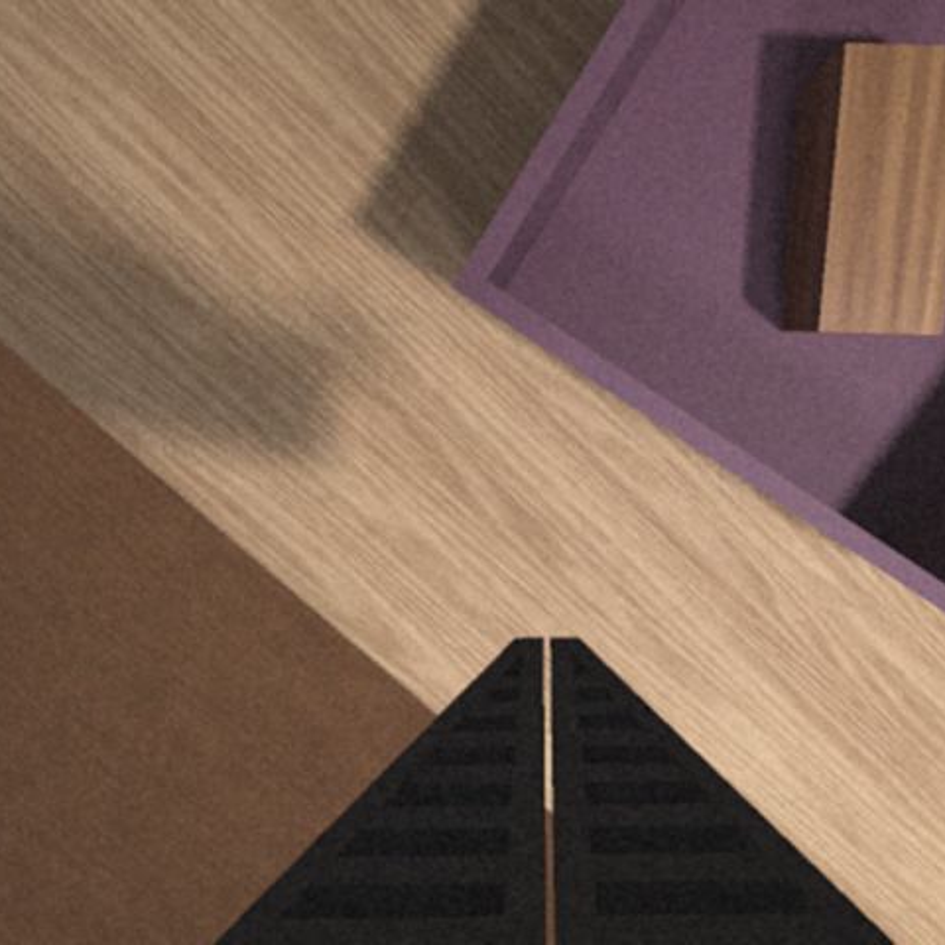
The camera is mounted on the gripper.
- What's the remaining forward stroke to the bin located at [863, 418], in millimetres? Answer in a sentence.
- The forward offset of the bin located at [863, 418] from the gripper's fingertips along the gripper's axis is 116 mm.
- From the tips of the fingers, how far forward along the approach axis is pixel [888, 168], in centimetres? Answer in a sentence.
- To be level with pixel [888, 168], the gripper must still advance 8.5 cm.
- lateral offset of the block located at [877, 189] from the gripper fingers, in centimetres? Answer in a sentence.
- The TCP must translate sideways to align with the block located at [877, 189], by 8.3 cm to the right.
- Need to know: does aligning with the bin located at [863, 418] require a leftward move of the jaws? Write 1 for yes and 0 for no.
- 0
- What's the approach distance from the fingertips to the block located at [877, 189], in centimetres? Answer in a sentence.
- Only counting the approach direction, the block located at [877, 189] is forward of the fingertip plane by 8.5 cm.
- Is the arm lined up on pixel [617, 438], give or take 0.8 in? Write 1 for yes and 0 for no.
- 0
